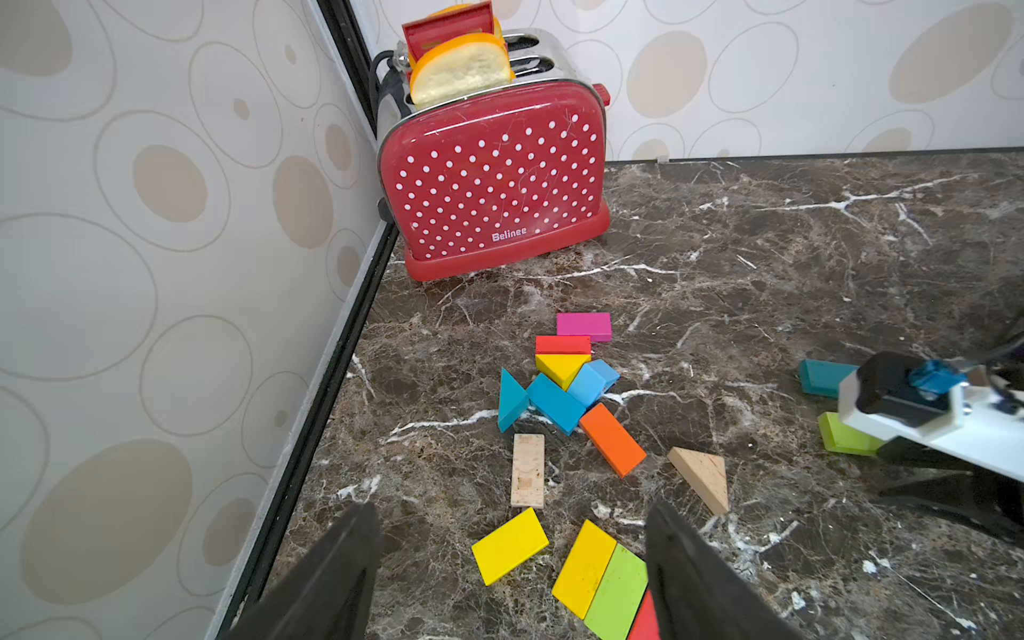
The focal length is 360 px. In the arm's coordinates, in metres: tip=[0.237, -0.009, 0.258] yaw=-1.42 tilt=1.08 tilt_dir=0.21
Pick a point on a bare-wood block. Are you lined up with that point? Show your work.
Bare-wood block: pixel (702, 468)
Where the gripper would land if it went straight down: (542, 566)
Gap right in the image ≈ 0.138 m
Gap up in the image ≈ 0.062 m
Image right, in the arm's axes = (cos(yaw), sin(yaw)) = (cos(-1.42), sin(-1.42)) = (0.150, -0.989)
Image up, in the arm's axes = (-sin(yaw), cos(yaw)) = (0.989, 0.150)
Move = gap right × image right + gap up × image up = 0.138 × (0.150, -0.989) + 0.062 × (0.989, 0.150) = (0.082, -0.127) m
New position = tip + move = (0.237, -0.009) + (0.082, -0.127) = (0.319, -0.136) m
Distance to move = √(0.082² + (-0.127)²) = 0.151 m
Lined up (within 0.02 m)? 0.151 ≥ 0.02, so no
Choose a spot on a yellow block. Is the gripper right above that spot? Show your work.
Yellow block: pixel (517, 538)
Where the gripper would land if it went straight down: (542, 566)
Gap right in the image ≈ -0.019 m
Gap up in the image ≈ 0.018 m
Image right, in the arm's axes = (cos(yaw), sin(yaw)) = (cos(-1.42), sin(-1.42)) = (0.150, -0.989)
Image up, in the arm's axes = (-sin(yaw), cos(yaw)) = (0.989, 0.150)
Move = gap right × image right + gap up × image up = -0.019 × (0.150, -0.989) + 0.018 × (0.989, 0.150) = (0.015, 0.021) m
New position = tip + move = (0.237, -0.009) + (0.015, 0.021) = (0.252, 0.012) m
Distance to move = √(0.015² + 0.021²) = 0.026 m
Lined up (within 0.02 m)? 0.026 ≥ 0.02, so no
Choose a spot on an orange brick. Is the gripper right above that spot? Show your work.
Orange brick: pixel (616, 445)
Where the gripper would land if it went straight down: (542, 566)
Gap right in the image ≈ 0.074 m
Gap up in the image ≈ 0.087 m
Image right, in the arm's axes = (cos(yaw), sin(yaw)) = (cos(-1.42), sin(-1.42)) = (0.150, -0.989)
Image up, in the arm's axes = (-sin(yaw), cos(yaw)) = (0.989, 0.150)
Move = gap right × image right + gap up × image up = 0.074 × (0.150, -0.989) + 0.087 × (0.989, 0.150) = (0.097, -0.060) m
New position = tip + move = (0.237, -0.009) + (0.097, -0.060) = (0.334, -0.069) m
Distance to move = √(0.097² + (-0.060)²) = 0.114 m
Lined up (within 0.02 m)? 0.114 ≥ 0.02, so no
